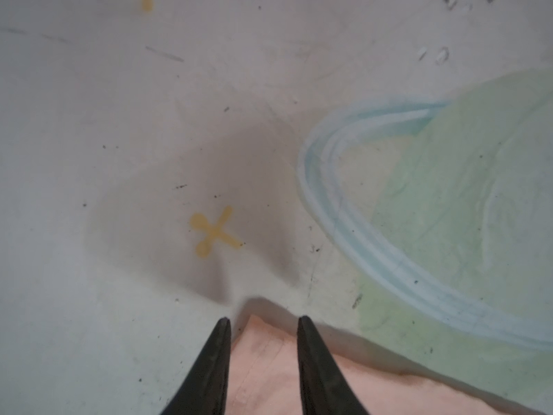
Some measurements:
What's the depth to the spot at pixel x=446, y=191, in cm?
12.0
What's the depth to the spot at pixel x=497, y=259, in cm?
13.7
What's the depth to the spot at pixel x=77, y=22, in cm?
7.5
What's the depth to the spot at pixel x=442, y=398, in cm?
14.8
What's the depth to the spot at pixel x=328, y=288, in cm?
11.7
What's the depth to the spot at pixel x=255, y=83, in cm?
9.1
